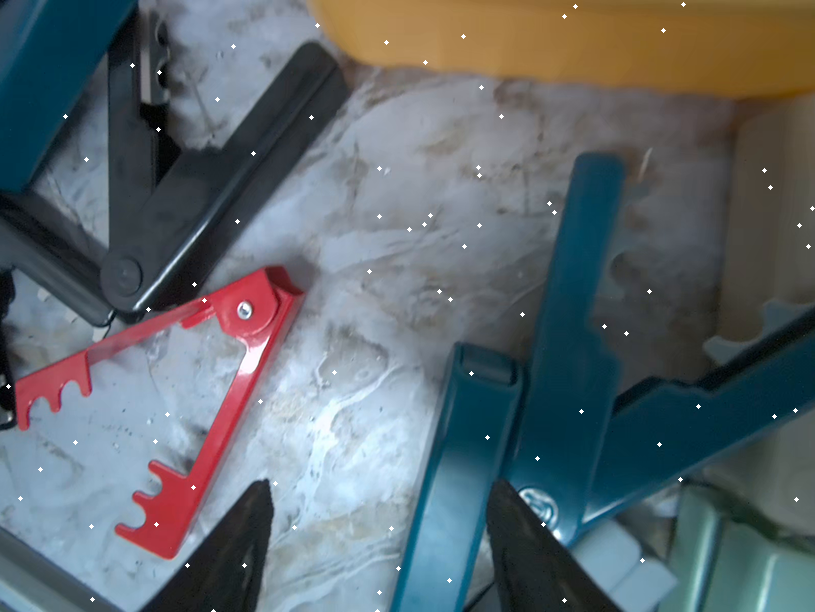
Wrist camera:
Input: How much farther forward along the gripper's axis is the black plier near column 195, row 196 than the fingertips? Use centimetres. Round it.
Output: About 9cm
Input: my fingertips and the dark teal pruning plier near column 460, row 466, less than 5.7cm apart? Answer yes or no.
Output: Yes
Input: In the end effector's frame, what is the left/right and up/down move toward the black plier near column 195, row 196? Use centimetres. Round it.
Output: Left by 8cm, up by 6cm
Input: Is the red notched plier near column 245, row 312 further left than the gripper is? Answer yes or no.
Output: Yes
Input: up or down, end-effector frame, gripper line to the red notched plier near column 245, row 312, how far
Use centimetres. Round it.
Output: Up by 2cm
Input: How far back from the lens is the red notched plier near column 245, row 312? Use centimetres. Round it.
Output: About 15cm
